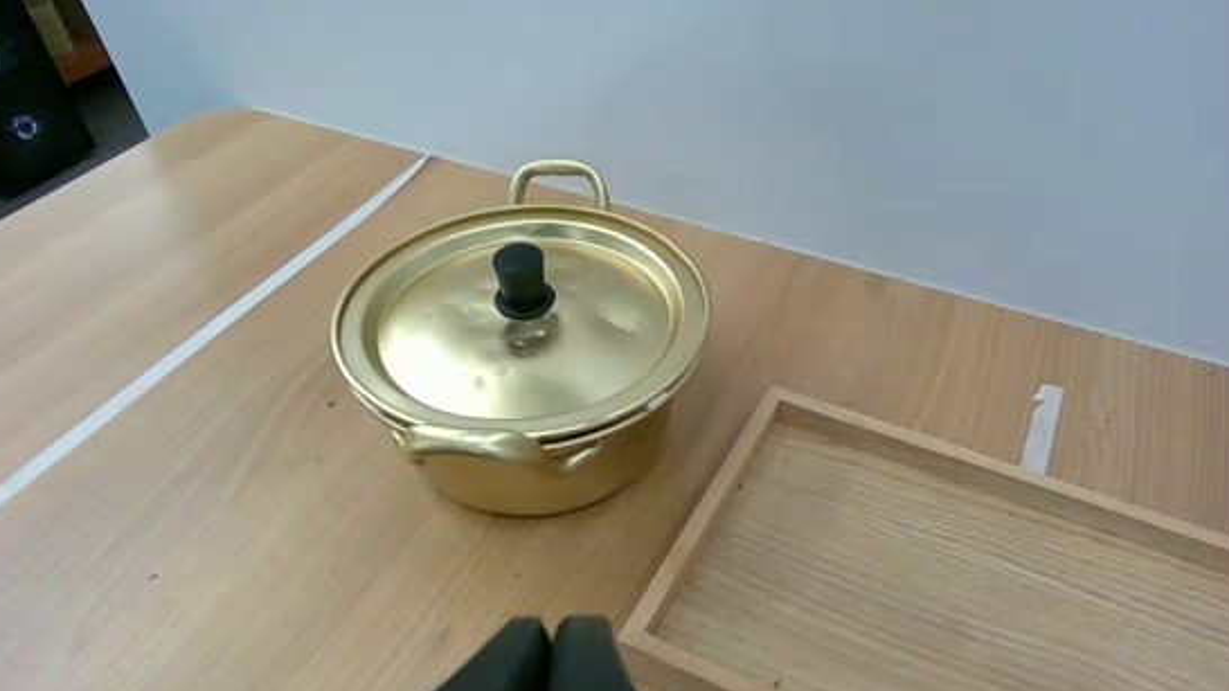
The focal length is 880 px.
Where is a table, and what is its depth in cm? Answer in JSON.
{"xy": [199, 527], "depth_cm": 40.4}
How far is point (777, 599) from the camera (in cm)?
36.5
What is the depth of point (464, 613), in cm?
37.2
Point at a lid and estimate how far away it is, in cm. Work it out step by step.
Position in the image: (572, 336)
Edge pixels: (336, 320), (705, 320)
Apparent span = 705 − 336 = 369 px
Actual span ≈ 16.7 cm
Depth = focal length × actual span ÷ apparent span = 880 × 16.7 ÷ 369 = 39.8 cm
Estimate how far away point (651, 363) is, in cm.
37.7
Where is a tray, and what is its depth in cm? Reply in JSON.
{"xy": [1009, 635], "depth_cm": 35.2}
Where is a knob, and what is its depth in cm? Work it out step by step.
Position in the image: (525, 280)
Edge pixels: (519, 241), (527, 317)
Apparent span = √((527 − 519)² + (317 − 241)²) = 76 px
Actual span ≈ 3.3 cm
Depth = focal length × actual span ÷ apparent span = 880 × 3.3 ÷ 76 = 38.2 cm
